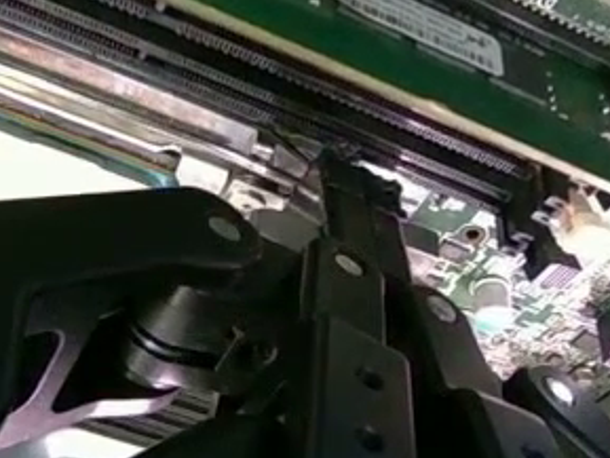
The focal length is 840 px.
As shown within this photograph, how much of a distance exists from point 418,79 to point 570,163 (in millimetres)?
23

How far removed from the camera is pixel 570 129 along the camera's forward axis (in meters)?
0.12

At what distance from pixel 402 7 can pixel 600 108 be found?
34 mm

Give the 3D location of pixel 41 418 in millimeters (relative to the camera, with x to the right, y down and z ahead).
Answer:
(-30, 22, 95)

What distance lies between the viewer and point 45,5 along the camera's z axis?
0.439 feet

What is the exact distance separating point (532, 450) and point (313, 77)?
0.239 ft

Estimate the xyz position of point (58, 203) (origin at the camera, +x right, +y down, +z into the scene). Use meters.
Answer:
(-0.029, -0.003, 0.098)

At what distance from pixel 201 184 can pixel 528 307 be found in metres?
0.08

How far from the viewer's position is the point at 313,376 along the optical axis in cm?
8.6

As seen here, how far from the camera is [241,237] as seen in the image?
111 mm

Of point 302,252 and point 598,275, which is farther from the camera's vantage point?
point 598,275

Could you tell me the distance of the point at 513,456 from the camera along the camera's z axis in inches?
3.47

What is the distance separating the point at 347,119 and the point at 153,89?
34 millimetres

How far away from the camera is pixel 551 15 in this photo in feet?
0.43

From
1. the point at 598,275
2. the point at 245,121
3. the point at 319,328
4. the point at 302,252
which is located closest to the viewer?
the point at 319,328

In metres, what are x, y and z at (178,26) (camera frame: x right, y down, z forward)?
(-0.021, -0.033, 0.137)

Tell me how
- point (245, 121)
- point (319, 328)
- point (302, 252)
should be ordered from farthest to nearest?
point (245, 121) > point (302, 252) > point (319, 328)

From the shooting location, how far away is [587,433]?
0.357 feet

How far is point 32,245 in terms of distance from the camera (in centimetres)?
9.0

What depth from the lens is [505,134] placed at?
0.11 metres

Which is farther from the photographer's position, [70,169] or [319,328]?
[70,169]

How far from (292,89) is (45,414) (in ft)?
0.24
